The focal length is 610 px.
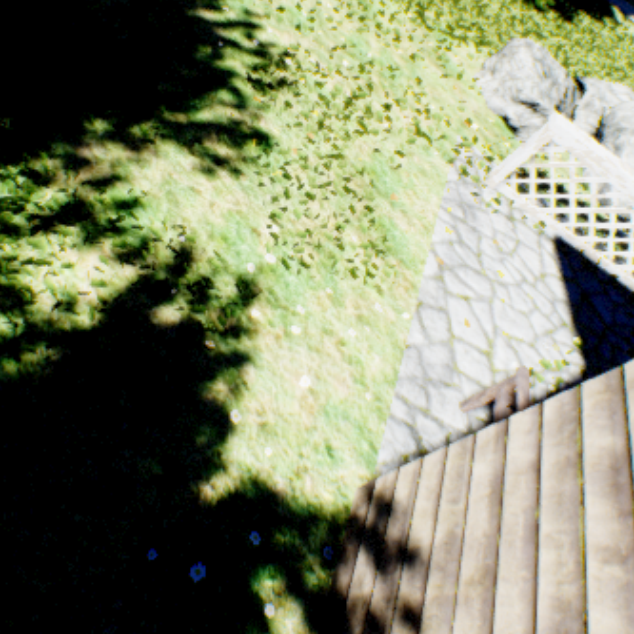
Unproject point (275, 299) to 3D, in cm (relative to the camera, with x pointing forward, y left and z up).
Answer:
(479, 34, 16)

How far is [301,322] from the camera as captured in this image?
4829mm

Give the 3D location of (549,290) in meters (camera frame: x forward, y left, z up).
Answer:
(6.92, -2.52, 0.35)

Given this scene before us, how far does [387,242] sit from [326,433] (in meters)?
2.04

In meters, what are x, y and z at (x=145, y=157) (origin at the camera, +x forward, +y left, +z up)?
(4.71, 1.40, 1.30)

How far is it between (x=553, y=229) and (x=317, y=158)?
339cm

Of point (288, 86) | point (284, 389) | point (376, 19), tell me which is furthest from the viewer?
point (376, 19)

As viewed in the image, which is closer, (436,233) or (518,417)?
(518,417)

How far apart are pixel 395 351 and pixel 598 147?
145 inches

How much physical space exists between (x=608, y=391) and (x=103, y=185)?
3.49 meters

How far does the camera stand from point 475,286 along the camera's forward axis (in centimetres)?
624

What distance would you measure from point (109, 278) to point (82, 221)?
480mm

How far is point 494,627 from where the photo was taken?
2765 millimetres

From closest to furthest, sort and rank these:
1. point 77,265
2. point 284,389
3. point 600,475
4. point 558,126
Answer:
point 600,475, point 77,265, point 284,389, point 558,126

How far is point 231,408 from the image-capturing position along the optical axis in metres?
4.18

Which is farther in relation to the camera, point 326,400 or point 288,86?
point 288,86

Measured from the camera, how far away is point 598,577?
2.46 meters

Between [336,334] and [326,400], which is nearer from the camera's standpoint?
[326,400]

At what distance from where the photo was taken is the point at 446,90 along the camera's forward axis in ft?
26.3

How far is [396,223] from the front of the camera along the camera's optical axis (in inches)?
238

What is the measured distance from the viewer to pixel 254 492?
4.02 meters

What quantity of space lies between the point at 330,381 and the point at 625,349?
409 centimetres

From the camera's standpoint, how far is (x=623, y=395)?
9.20ft
